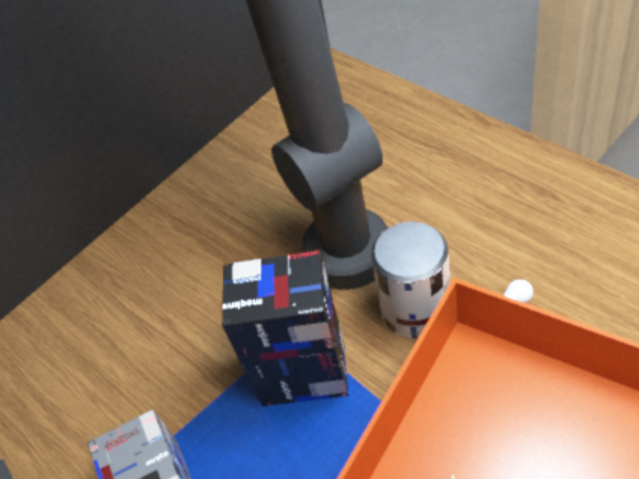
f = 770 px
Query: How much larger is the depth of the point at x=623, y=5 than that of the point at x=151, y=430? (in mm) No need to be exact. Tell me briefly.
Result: Close to 910 mm.
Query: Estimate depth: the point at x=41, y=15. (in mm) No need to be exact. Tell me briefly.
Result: It's roughly 789 mm from the lens.
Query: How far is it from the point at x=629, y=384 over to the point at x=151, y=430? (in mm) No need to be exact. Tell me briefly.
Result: About 452 mm, straight-line.
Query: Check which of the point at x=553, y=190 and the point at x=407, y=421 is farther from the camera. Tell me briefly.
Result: The point at x=553, y=190 sits farther back.
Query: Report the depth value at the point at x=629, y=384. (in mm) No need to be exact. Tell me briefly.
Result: I'd estimate 732 mm.
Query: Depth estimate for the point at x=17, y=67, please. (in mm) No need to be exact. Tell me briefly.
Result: Maybe 793 mm.
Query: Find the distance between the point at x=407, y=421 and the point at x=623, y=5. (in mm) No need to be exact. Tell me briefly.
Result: 1209 mm or so.
